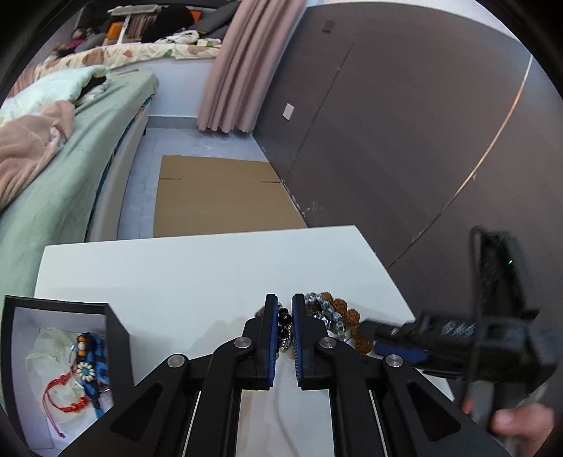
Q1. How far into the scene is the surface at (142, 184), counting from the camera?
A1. 83.0cm

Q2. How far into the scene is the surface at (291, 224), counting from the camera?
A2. 100.0cm

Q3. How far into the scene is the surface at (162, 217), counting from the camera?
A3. 76.1cm

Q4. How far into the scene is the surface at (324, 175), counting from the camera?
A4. 90.5cm

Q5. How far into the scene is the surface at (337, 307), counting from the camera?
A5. 20.8cm

